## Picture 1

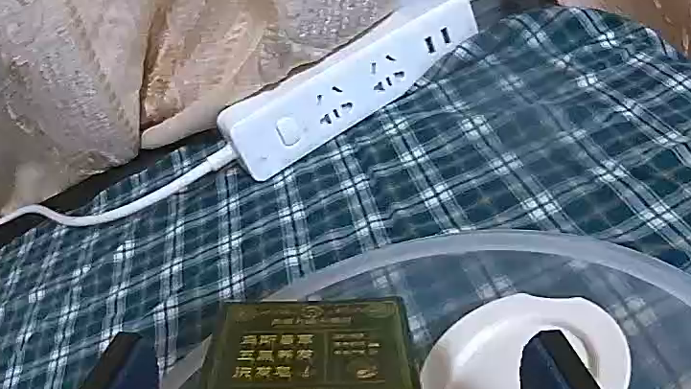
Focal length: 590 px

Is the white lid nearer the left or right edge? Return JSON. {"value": "right"}
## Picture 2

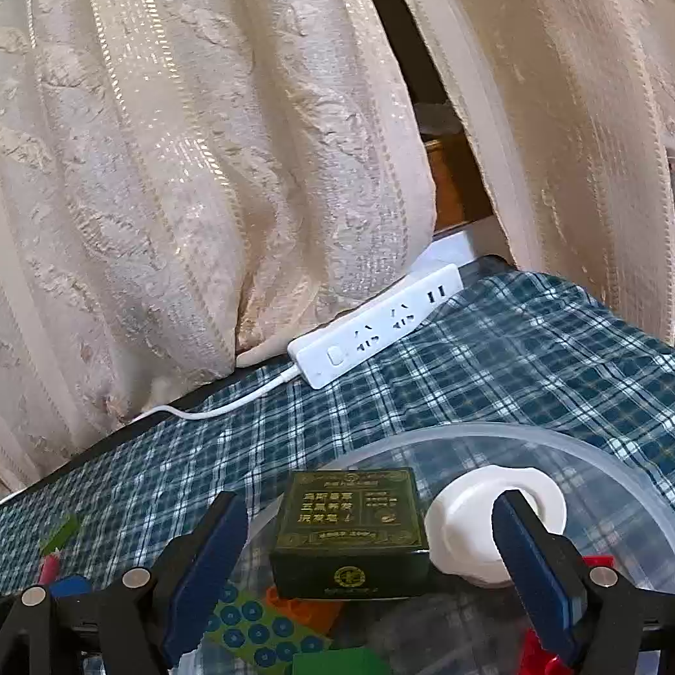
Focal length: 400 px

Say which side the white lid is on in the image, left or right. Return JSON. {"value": "right"}
